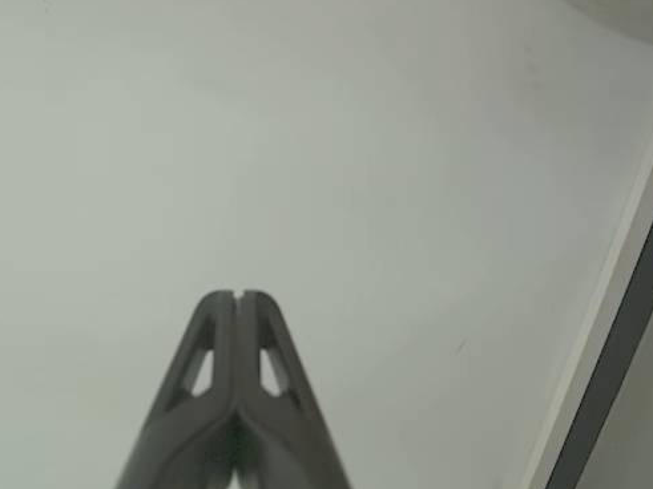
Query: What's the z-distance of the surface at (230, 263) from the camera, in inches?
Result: 24.5 in.
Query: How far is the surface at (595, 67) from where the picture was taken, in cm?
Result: 60.8 cm.
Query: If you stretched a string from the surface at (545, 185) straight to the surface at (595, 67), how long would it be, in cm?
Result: 11.3 cm.
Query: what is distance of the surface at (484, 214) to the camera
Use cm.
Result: 65.1 cm.
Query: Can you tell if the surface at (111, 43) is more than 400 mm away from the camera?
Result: Yes.
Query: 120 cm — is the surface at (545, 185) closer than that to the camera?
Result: Yes.
